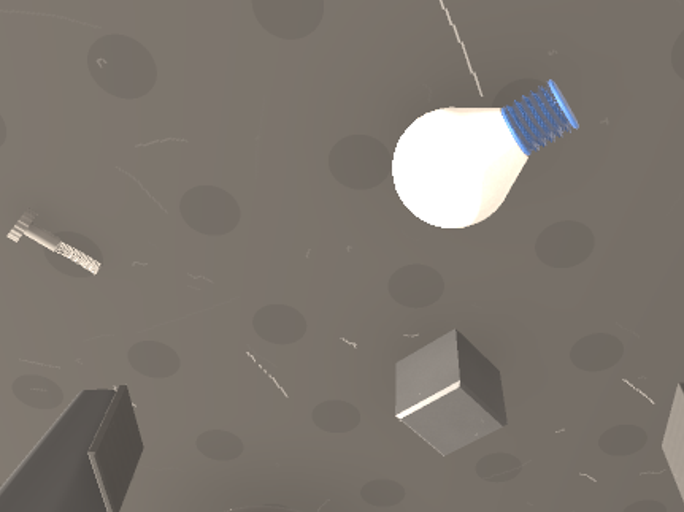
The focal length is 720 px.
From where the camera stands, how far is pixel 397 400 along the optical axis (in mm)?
277

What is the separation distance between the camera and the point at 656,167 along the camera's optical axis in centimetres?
23.3

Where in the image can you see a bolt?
[49, 241]

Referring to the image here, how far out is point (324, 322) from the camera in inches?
11.22

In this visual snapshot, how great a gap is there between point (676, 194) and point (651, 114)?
0.033m

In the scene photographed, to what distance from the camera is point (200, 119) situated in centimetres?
23.6

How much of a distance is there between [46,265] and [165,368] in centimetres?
6.4

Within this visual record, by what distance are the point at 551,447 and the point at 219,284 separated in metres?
0.165

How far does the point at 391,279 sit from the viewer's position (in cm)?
27.0

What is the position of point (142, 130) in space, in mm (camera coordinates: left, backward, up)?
(65, -240, 41)

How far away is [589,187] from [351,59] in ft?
0.303

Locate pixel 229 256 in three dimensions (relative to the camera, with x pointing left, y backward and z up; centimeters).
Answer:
(4.1, -26.9, 0.0)

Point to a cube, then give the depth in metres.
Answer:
(449, 393), 0.261 metres

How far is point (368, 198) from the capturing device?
249mm

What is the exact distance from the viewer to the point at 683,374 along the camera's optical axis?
0.949 feet

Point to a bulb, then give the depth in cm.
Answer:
(473, 156), 20.0 cm

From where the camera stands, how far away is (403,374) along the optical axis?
0.285 meters
